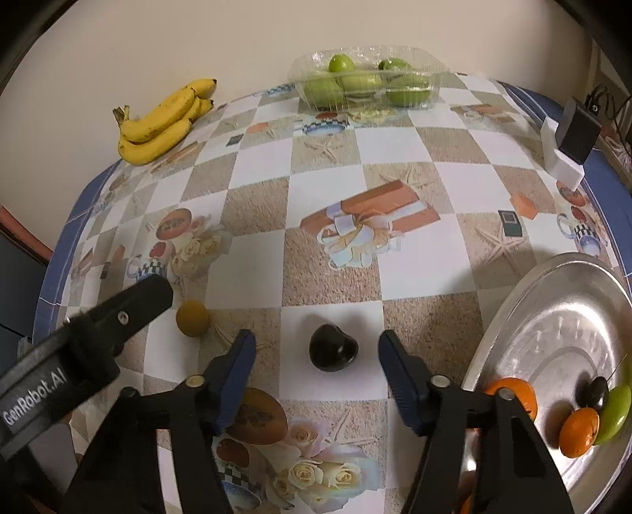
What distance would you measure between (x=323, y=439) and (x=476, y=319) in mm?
123

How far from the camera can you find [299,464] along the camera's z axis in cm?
11.7

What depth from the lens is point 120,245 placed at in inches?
9.63

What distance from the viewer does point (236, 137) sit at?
271mm

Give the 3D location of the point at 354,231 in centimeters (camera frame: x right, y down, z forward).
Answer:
(2.9, -3.0, 17.4)

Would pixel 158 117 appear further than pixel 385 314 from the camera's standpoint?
Yes

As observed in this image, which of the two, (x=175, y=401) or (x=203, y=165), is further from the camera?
(x=203, y=165)

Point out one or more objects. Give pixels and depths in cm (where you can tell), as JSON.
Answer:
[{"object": "dark plum", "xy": [333, 347], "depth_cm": 12.6}, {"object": "counter", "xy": [331, 177], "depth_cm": 20.1}, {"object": "metal tray", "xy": [553, 316]}]

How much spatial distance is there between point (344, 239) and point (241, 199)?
0.110 meters

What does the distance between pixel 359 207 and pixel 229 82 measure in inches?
14.61

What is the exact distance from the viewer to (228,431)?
0.134 m

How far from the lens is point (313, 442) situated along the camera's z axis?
4.81 inches

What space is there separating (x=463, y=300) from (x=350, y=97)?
0.253m

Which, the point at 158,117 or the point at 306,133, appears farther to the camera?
the point at 158,117

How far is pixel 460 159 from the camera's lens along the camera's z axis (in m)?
0.183

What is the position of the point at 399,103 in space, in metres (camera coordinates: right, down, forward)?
(0.101, -0.202, 0.225)

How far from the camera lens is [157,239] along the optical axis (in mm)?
225

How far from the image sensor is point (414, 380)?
0.249 feet
